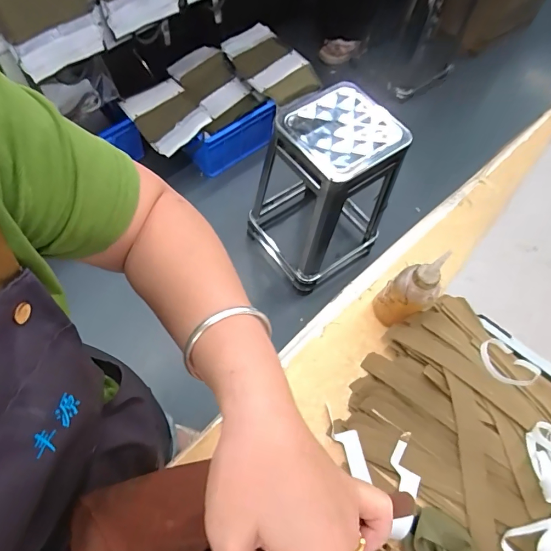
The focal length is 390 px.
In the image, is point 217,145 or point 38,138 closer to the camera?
point 38,138

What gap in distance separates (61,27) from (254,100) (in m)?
0.79

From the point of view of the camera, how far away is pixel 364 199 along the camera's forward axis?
4.660 feet

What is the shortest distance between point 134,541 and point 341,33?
89.41 inches

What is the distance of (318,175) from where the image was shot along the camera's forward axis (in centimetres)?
105.4

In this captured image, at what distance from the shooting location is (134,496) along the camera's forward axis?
0.972ft

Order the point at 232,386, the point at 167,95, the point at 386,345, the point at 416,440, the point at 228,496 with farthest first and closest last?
1. the point at 167,95
2. the point at 386,345
3. the point at 416,440
4. the point at 232,386
5. the point at 228,496

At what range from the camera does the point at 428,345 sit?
543 millimetres

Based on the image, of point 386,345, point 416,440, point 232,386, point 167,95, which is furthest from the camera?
point 167,95

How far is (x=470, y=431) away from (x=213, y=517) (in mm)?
426

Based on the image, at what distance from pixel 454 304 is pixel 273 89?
134.3 centimetres

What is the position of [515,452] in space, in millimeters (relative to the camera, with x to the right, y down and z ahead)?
(285, 215, 473)

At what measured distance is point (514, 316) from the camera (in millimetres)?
663

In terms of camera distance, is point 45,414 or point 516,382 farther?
point 516,382

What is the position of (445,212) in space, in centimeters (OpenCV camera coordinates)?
(27.9, -9.8, 69.5)

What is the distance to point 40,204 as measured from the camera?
0.21 meters

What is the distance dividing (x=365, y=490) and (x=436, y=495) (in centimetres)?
35.0

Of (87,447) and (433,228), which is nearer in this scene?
(87,447)

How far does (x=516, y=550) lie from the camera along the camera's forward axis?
0.45 meters

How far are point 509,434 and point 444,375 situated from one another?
96mm

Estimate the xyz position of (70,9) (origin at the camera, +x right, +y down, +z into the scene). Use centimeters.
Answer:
(-52.6, -66.8, 103.7)

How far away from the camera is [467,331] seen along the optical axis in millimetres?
559

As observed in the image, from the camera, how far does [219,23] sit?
1.74m
